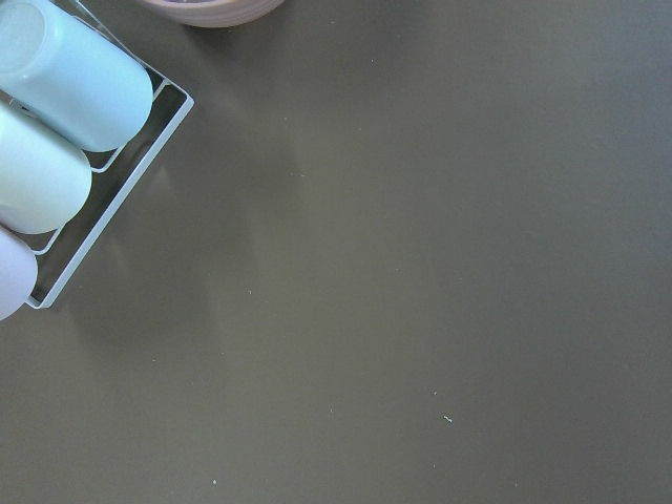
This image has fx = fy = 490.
> How far does the camera sit from the cup rack at column 143, row 185 (inches)?
17.0 in.
> What's the depth of the spot at pixel column 458, row 435 in this frame (inches)?
16.3 in.
> How long would a straight line from the cup rack at column 143, row 185 to the spot at pixel column 632, row 217 be (inches)?
16.7 in.
> At what distance from the camera does the spot at pixel column 211, row 234 appear (inches)?
16.9 in.
